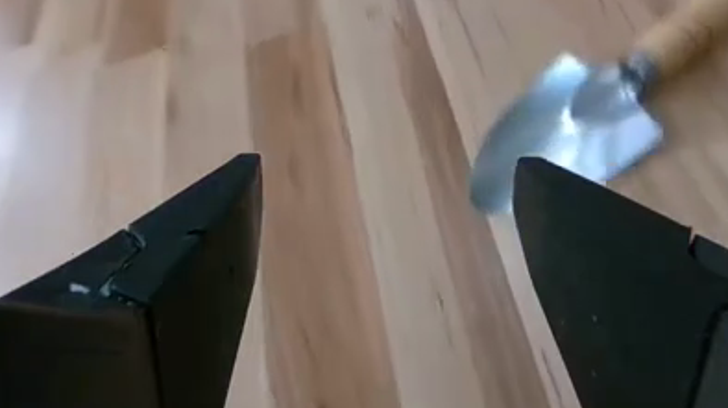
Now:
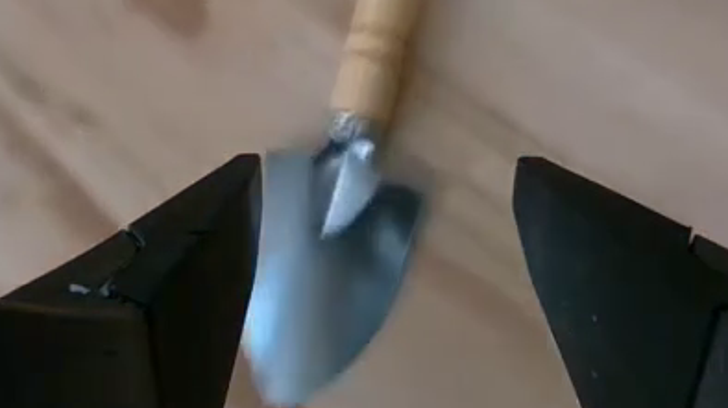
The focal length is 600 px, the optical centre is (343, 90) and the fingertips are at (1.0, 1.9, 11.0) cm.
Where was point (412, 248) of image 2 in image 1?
[635, 165]
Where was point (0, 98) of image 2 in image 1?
out of view
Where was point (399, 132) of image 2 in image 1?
[664, 95]
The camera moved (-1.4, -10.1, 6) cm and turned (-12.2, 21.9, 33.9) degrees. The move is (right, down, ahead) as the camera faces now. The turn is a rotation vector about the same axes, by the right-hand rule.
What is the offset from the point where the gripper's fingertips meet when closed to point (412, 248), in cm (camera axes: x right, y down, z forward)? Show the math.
Match in image 1: (635, 165)
Lens distortion: small
Without the rotation = (635, 165) rotated by (12.2, -21.9, -33.9) degrees = (357, -57)
Parallax in y = -57 - 248 = -305 px
Pixels from centre = -57 - 90 = -147 px
Depth = (focal length × move down - pixels from centre × move ahead) / parallax = (600 × (-10.1) - (-147) × 6) / (-305) = (-6060 - (-882)) / (-305) = -5178 / (-305) = 17.0 cm
Right of the camera = (x - centre x) × depth / focal length = (412 - 343) × 17.0 / 600 = 2.0 cm
Down from the camera = (y - centre y) × depth / focal length = (248 - 90) × 17.0 / 600 = 4.5 cm
Offset = (right, down, depth) - fingertips = (2.0, 4.5, 17.0) - (1.0, 1.9, 11.0) = (1.0, 2.6, 6.0) cm
Between the fingers? no
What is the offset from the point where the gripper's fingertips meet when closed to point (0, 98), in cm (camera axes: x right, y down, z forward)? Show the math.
Match in image 1: out of view, so can't triangulate
Depth ≈ 20.9 cm
Right of the camera = (x - centre x) × depth / focal length = (0 - 343) × 20.9 / 600 = -11.9 cm
Down from the camera = (y - centre y) × depth / focal length = (98 - 90) × 20.9 / 600 = 0.3 cm
Offset = (right, down, depth) - fingertips = (-11.9, 0.3, 20.9) - (1.0, 1.9, 11.0) = (-12.9, -1.6, 9.9) cm
Between the fingers? no
